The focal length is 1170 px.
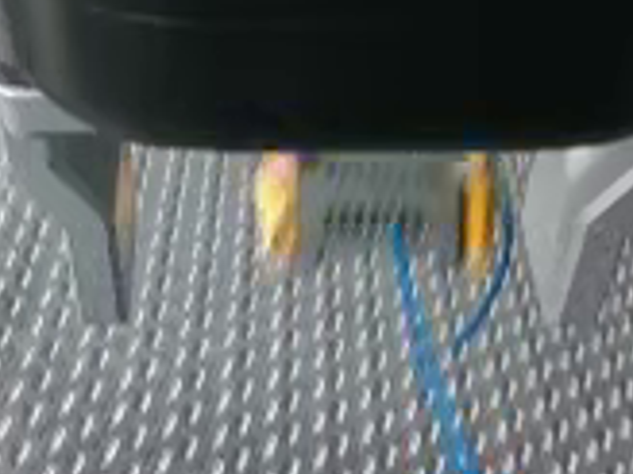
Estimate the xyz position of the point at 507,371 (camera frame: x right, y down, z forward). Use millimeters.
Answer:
(86, 61, 537)

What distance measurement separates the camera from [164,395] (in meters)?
0.465

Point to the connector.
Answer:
(360, 194)

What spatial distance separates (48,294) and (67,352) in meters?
0.037

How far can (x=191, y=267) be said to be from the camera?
0.538 meters

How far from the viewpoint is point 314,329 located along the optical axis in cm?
52.7

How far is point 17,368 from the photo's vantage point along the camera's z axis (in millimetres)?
452

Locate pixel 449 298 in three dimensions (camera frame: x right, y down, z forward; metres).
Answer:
(0.064, 0.030, 0.574)

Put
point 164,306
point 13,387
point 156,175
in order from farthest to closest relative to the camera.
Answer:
point 156,175 > point 164,306 > point 13,387

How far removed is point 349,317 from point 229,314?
57 millimetres

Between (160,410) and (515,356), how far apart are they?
180 mm

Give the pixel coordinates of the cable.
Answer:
(453, 441)

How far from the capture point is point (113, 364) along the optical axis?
0.470 meters

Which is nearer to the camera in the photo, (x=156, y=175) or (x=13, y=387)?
(x=13, y=387)

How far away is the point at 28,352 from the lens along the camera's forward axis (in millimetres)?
462

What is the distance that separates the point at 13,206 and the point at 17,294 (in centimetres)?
6.6

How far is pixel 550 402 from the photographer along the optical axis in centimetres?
53.1

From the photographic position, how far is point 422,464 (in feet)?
1.548
